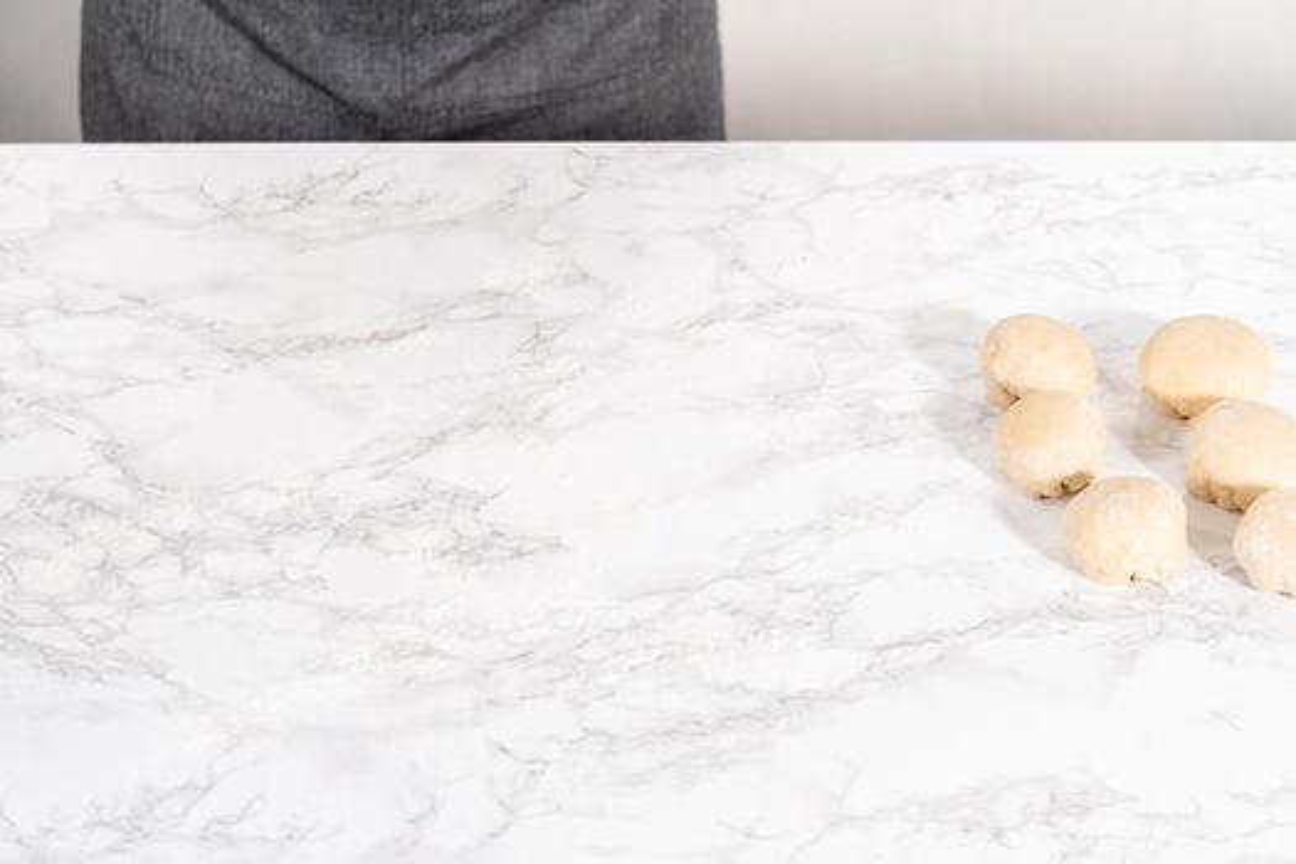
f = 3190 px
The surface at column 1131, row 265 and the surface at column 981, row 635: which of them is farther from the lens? the surface at column 1131, row 265
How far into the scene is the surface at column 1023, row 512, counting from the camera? roughly 1.84 metres
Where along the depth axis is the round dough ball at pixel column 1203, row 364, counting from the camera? roughly 1.88 metres
